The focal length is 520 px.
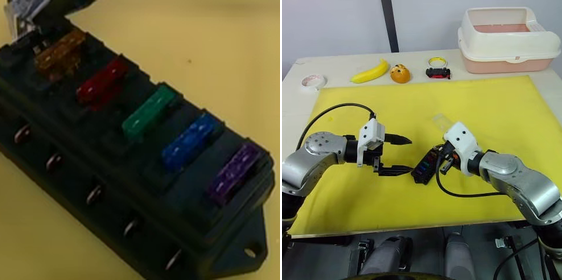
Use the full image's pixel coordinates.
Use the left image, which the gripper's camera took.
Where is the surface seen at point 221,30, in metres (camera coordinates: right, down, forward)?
(0.034, -0.047, 0.227)

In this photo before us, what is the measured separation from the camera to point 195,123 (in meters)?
0.158

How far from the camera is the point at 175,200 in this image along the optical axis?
5.90 inches

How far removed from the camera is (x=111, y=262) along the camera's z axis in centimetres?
16.5

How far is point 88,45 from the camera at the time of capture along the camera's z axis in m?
0.173

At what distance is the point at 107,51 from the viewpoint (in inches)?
6.90

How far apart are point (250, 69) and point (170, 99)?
0.067m

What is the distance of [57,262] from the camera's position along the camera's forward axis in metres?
0.163

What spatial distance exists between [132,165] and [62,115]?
0.027 metres

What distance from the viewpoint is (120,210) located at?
0.534 feet

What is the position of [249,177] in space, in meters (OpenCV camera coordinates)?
(0.030, 0.010, 0.155)

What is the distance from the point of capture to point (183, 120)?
16.3 centimetres

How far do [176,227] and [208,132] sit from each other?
2.9cm

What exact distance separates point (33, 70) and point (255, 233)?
0.087 m

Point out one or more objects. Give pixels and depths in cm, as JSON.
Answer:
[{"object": "fuse box", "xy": [127, 176], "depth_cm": 15.4}]
